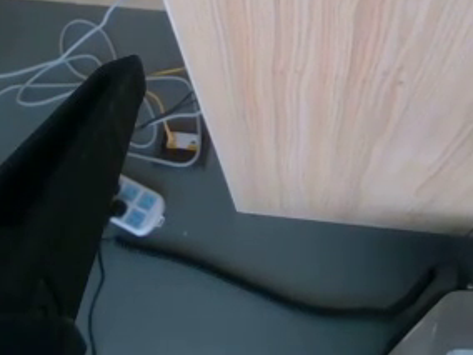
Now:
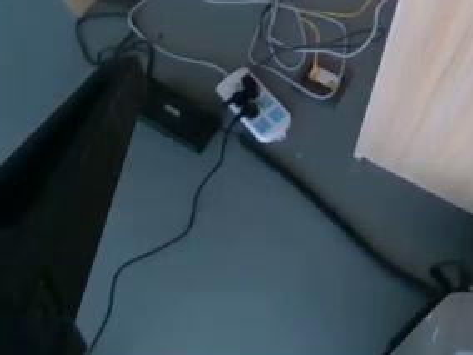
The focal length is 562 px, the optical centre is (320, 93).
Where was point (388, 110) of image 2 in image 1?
[246, 174]
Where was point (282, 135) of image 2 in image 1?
[160, 220]
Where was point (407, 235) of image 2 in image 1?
[318, 272]
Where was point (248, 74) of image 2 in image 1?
hidden
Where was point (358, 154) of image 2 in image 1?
[242, 212]
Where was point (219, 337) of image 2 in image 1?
out of view
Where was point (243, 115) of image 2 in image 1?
[111, 216]
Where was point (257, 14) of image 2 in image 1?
hidden
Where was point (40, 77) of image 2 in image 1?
out of view
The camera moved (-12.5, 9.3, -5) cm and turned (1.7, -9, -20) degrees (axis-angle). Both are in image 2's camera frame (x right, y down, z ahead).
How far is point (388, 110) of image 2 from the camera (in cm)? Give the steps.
In image 1: (246, 174)
Lens distortion: small
Corrected for the turn = (246, 174) rotated by (-1.7, 9, 20) degrees = (307, 175)
Parallax in x = 307 - 388 = -81 px
Pixels from centre = 307 - 320 = -13 px
Depth = (focal length * move right - pixels from centre * move ahead) / parallax = (562 * (-12.5) - (-13) * (-5)) / (-81) = (-7025 - 65) / (-81) = -7090 / (-81) = 87.5 cm
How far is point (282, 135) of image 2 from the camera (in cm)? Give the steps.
In image 1: (160, 220)
Lens distortion: small
Corrected for the turn = (160, 220) rotated by (-1.7, 9, 20) degrees = (215, 187)
Parallax in x = 215 - 282 = -67 px
Pixels from centre = 215 - 320 = -105 px
Depth = (focal length * move right - pixels from centre * move ahead) / parallax = (562 * (-12.5) - (-105) * (-5)) / (-67) = (-7025 - 525) / (-67) = -7550 / (-67) = 112.7 cm
